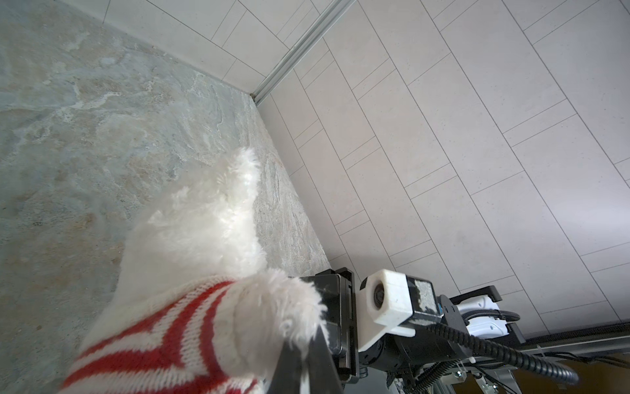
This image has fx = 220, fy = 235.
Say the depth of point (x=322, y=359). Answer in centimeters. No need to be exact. 7 centimeters
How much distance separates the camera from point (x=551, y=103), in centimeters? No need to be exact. 50 centimeters
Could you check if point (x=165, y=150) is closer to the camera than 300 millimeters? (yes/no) no
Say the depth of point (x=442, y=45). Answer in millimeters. 578 millimeters
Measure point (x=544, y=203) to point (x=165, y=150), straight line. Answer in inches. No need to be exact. 33 inches
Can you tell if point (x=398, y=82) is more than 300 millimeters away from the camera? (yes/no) yes
